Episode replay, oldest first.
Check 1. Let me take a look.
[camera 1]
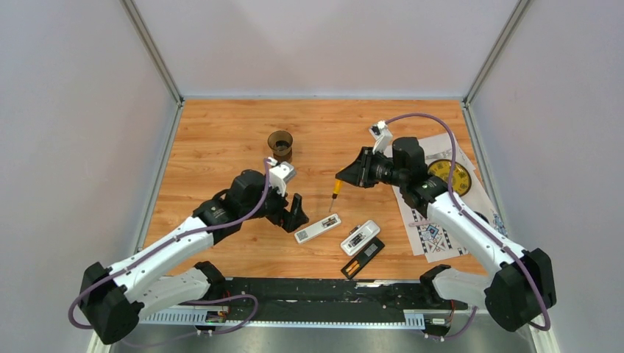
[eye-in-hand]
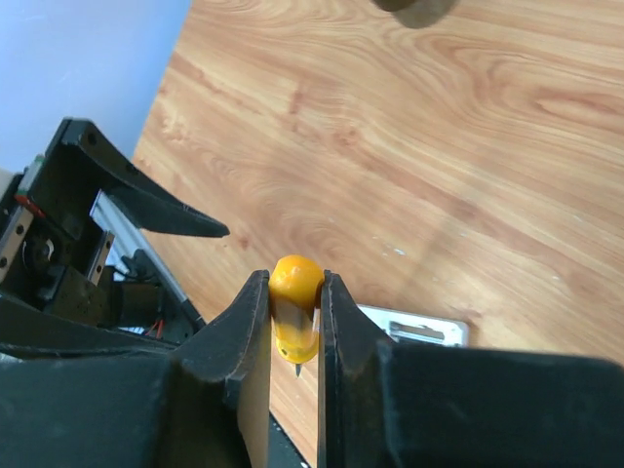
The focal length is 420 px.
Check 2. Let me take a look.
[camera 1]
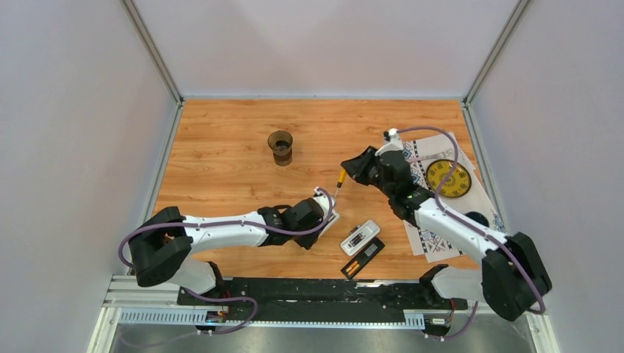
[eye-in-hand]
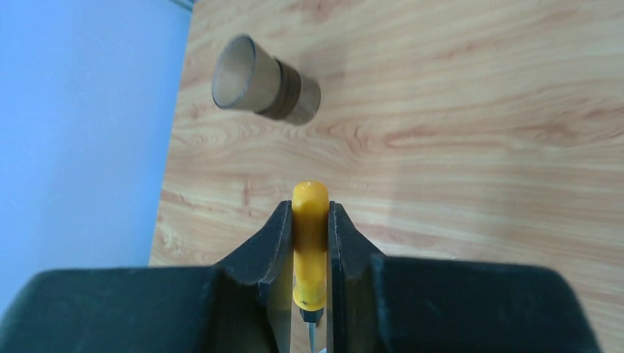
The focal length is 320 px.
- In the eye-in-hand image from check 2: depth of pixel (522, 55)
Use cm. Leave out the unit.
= 24.8
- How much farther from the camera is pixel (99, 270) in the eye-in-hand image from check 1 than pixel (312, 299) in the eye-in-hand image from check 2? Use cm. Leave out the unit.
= 13.9
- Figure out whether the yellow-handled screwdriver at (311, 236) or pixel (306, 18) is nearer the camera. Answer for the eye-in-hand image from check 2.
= yellow-handled screwdriver at (311, 236)
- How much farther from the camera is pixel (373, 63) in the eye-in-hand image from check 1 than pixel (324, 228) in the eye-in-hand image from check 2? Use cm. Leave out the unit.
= 26.6
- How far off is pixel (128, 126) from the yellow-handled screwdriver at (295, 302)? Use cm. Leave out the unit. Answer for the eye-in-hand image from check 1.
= 70.7
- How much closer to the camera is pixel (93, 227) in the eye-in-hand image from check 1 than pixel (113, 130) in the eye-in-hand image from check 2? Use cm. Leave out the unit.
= 37.9
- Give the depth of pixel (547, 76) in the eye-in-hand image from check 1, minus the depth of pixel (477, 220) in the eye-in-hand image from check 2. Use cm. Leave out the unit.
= 4.4
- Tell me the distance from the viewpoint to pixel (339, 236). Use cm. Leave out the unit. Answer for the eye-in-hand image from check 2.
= 10.0
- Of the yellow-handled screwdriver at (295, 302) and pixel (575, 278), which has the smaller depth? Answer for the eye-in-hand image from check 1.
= yellow-handled screwdriver at (295, 302)
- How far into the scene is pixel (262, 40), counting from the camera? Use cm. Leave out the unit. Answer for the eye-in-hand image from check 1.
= 50.8
